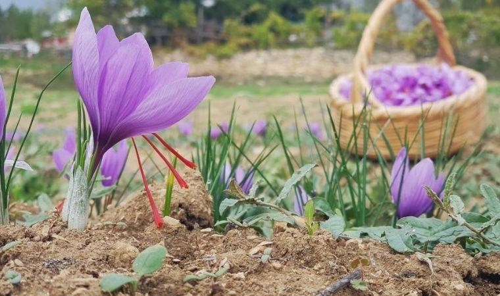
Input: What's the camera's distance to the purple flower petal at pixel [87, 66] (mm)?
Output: 373 millimetres
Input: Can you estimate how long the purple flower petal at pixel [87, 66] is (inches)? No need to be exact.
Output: 2 inches
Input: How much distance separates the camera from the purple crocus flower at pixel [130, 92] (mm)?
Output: 378 millimetres
